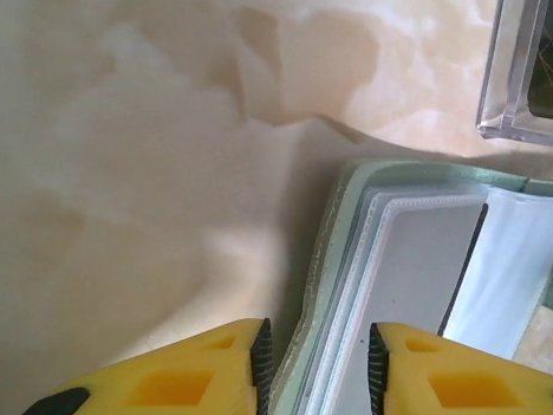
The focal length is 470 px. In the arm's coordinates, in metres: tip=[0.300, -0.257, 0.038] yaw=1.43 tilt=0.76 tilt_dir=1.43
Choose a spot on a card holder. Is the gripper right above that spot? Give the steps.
Card holder: at (443, 265)
Going straight down, the gripper lands at: (255, 289)
Offset right in the picture ≈ 0.057 m
Offset up in the picture ≈ -0.014 m (measured in the arm's xy plane; from this camera angle, the point appears above the landing spot)
Picture right, in the arm's axes = (cos(yaw), sin(yaw)) = (cos(1.43), sin(1.43)) = (0.140, 0.990)
Picture up, in the arm's axes = (-sin(yaw), cos(yaw)) = (-0.990, 0.140)
Move = offset right × picture right + offset up × picture up = 0.057 × (0.140, 0.990) + (-0.014) × (-0.990, 0.140) = (0.022, 0.054) m
New position = tip + move = (0.300, -0.257) + (0.022, 0.054) = (0.322, -0.203) m
Distance to move = √(0.022² + 0.054²) = 0.058 m
Lined up (within 0.02 m)? 0.058 ≥ 0.02, so no
